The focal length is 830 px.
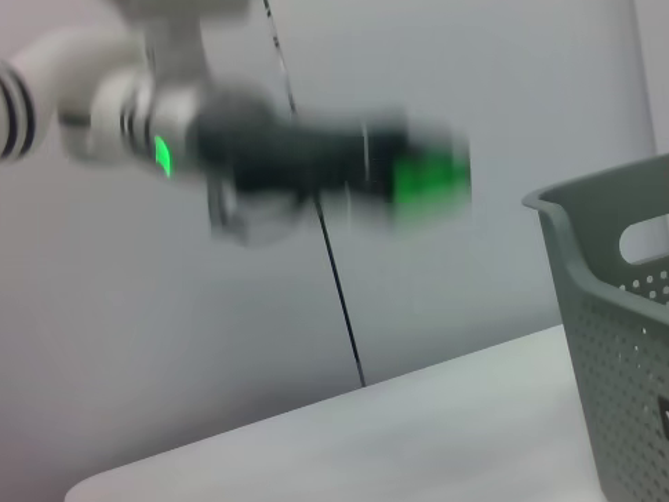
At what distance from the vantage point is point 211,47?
77.0 cm

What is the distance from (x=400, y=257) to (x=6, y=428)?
1.303ft

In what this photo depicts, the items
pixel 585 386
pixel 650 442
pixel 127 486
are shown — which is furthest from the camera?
pixel 127 486

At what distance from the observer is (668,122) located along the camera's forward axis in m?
0.802

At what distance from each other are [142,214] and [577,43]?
1.474ft

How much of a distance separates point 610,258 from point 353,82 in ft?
1.201

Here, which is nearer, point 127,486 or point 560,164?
point 127,486

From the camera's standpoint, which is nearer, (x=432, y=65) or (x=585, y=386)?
(x=585, y=386)

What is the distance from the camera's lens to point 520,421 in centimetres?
64.1

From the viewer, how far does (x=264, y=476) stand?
0.663m

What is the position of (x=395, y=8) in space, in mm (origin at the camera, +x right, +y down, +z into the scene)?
(57, -228, 792)

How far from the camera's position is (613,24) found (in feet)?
2.688

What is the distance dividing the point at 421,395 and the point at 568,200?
302 mm

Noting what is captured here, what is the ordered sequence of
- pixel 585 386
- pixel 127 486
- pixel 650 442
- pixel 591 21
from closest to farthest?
pixel 650 442 < pixel 585 386 < pixel 127 486 < pixel 591 21

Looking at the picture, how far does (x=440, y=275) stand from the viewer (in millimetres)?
847

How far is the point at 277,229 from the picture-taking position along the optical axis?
80.4 cm

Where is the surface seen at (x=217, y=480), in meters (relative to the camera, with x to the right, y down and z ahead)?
(-0.094, 0.186, 0.680)

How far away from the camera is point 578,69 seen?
2.707 feet

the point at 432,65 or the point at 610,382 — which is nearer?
the point at 610,382

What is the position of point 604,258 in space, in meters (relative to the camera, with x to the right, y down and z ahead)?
(0.167, 0.005, 0.509)

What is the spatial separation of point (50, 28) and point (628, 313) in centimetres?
56.8

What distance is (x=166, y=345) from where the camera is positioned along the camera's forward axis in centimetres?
79.6

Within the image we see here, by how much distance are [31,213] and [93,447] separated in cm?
22.3
